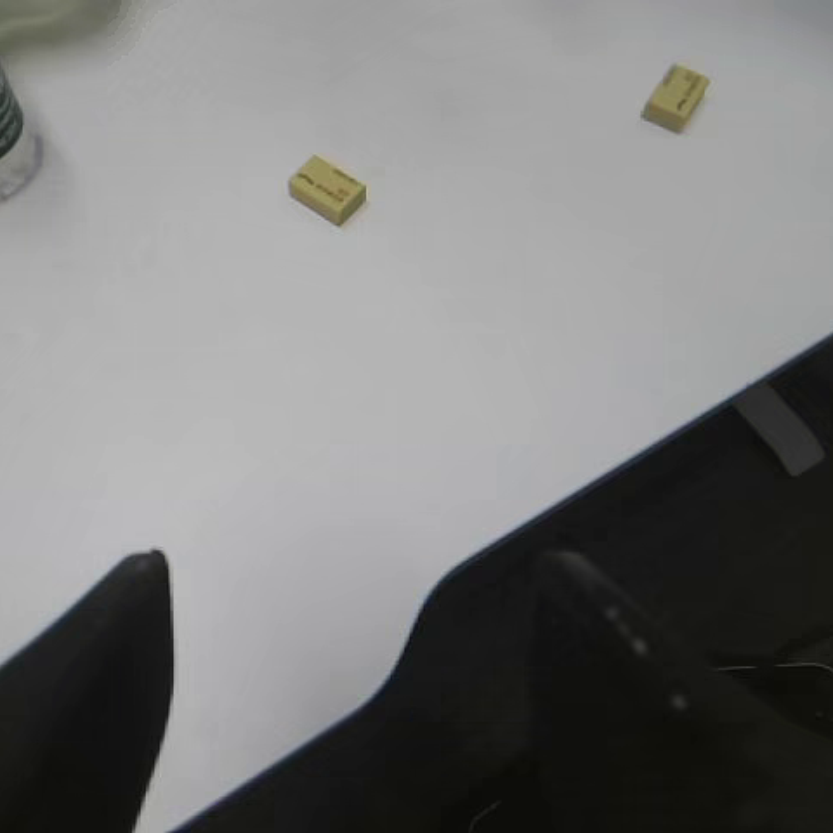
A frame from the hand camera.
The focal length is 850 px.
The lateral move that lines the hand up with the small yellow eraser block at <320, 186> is one centimetre left.
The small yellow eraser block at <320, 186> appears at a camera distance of forty centimetres.
